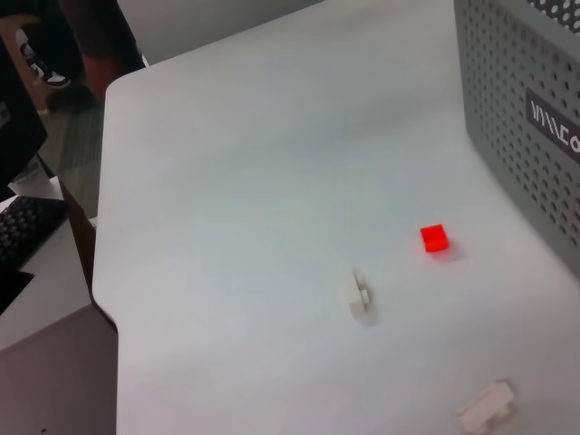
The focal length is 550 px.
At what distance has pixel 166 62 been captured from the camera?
740mm

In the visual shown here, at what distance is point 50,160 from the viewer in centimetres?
241.6

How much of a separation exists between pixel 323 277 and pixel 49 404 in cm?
60.4

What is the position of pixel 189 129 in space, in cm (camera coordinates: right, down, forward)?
(-11.5, -10.0, 60.2)

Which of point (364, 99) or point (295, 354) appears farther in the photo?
point (364, 99)

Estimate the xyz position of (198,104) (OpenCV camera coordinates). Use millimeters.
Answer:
(-111, -134, 633)

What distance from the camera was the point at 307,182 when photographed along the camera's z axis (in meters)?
0.482

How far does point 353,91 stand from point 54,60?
2.230 meters

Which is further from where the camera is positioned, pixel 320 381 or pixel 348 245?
pixel 348 245

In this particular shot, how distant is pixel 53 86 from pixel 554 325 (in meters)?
2.584

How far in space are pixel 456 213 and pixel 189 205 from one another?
0.238 metres

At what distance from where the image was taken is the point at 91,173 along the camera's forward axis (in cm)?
225.1

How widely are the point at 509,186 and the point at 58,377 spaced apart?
0.677 metres

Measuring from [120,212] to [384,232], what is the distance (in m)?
0.261

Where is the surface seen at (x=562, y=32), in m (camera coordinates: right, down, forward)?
(0.123, -0.087, 0.256)

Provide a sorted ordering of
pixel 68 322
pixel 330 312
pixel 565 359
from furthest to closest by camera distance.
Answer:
1. pixel 68 322
2. pixel 330 312
3. pixel 565 359

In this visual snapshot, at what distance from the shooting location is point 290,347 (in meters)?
0.368

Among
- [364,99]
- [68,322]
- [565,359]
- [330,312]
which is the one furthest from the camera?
[68,322]

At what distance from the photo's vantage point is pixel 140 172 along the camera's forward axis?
1.864 feet

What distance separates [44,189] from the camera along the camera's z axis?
1011 mm

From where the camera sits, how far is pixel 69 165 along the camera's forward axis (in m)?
2.346

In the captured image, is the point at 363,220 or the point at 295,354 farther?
the point at 363,220

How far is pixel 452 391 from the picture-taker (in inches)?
12.49
